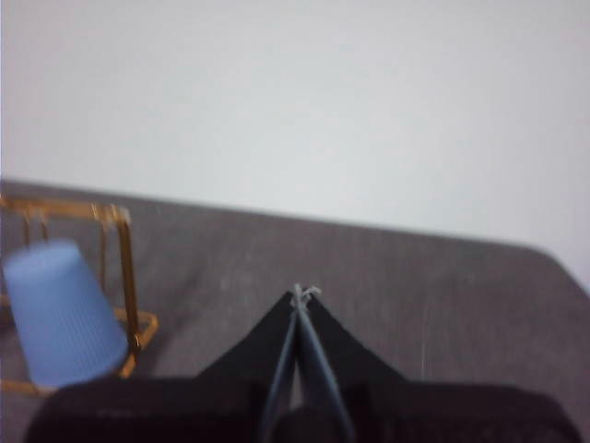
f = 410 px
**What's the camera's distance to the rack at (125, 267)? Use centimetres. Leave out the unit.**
39.7

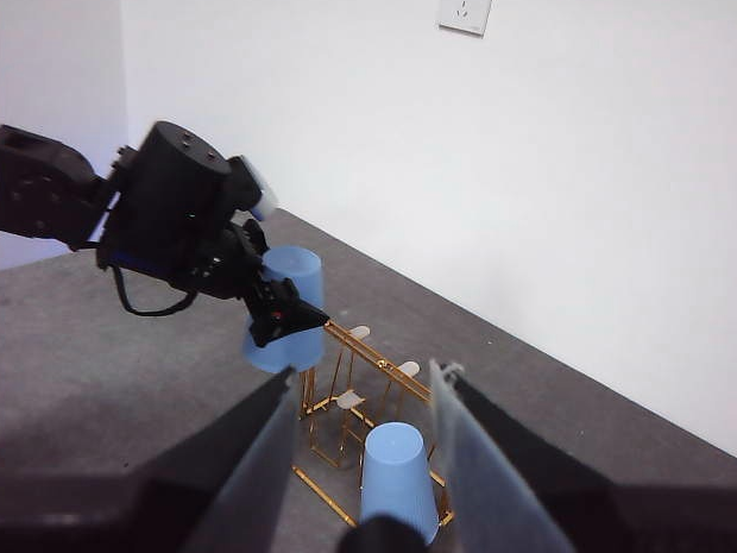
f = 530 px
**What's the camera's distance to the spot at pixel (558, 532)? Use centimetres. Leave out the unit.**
7.0

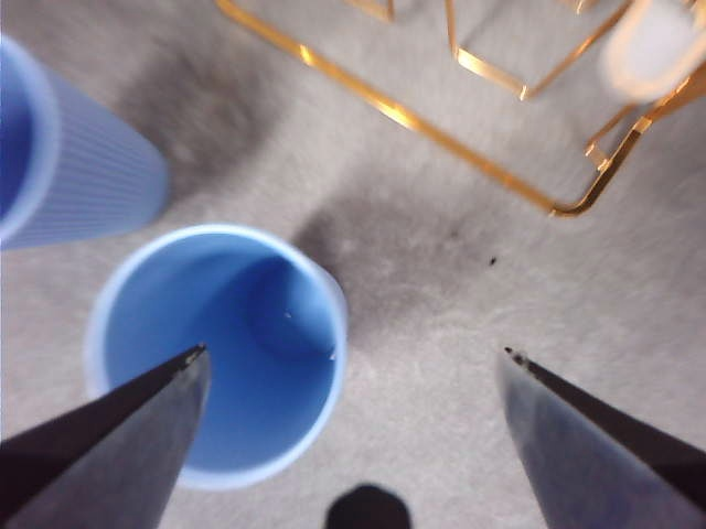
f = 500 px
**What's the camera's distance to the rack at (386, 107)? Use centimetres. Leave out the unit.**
26.4

